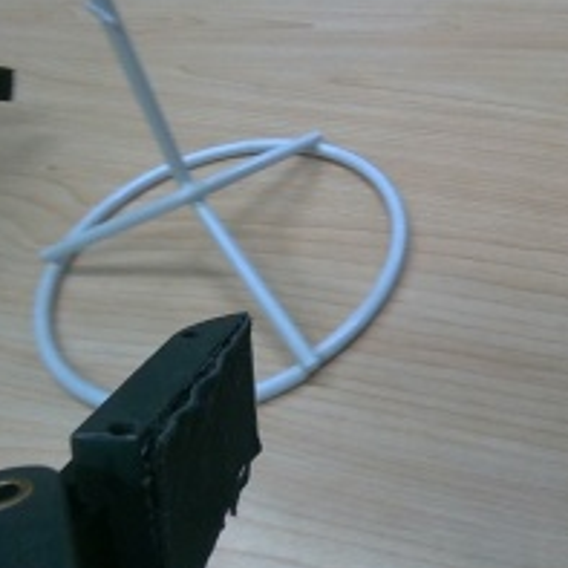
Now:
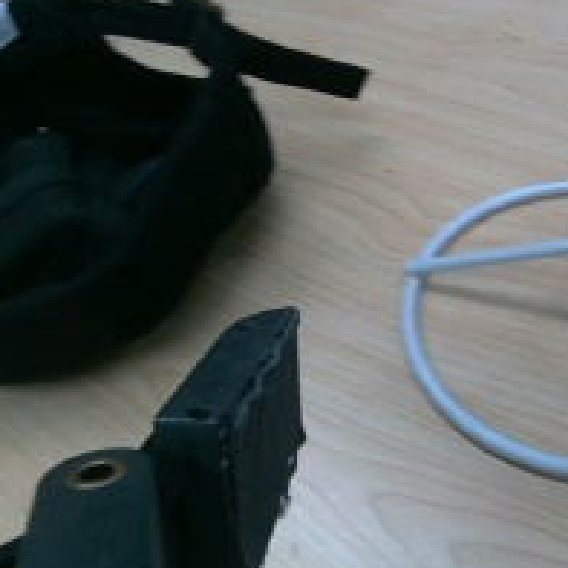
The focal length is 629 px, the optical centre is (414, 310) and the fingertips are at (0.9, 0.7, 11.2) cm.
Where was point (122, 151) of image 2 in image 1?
out of view
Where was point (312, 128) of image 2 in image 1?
out of view
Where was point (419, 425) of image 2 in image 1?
[41, 402]
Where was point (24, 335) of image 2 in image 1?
out of view
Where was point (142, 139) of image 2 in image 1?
out of view
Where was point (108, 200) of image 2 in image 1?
out of view
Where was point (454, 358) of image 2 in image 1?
[84, 333]
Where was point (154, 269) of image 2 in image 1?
out of view
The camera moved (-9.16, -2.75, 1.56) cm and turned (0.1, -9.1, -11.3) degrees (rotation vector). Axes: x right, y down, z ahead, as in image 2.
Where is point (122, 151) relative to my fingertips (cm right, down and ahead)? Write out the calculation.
Match in image 1: out of view, so can't triangulate
Depth by eye ≈ 31.0 cm
Right of the camera = (x − centre x) × depth / focal length = (122 − 414) × 31.0 / 629 = -14.4 cm
Down from the camera = (y − centre y) × depth / focal length = (151 − 310) × 31.0 / 629 = -7.8 cm
From the fingertips = (right, down, depth) − fingertips = (-14.4, -7.8, 31.0) − (0.9, 0.7, 11.2) = (-15.3, -8.5, 19.8) cm
If I closed now, would that point be between the fingertips? no
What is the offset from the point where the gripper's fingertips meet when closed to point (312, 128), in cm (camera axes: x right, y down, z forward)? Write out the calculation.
Match in image 1: out of view, so can't triangulate
Depth by eye ≈ 32.7 cm
Right of the camera = (x − centre x) × depth / focal length = (312 − 414) × 32.7 / 629 = -5.3 cm
Down from the camera = (y − centre y) × depth / focal length = (128 − 310) × 32.7 / 629 = -9.5 cm
From the fingertips = (right, down, depth) − fingertips = (-5.3, -9.5, 32.7) − (0.9, 0.7, 11.2) = (-6.2, -10.2, 21.5) cm
If I closed now, would that point be between the fingertips? no
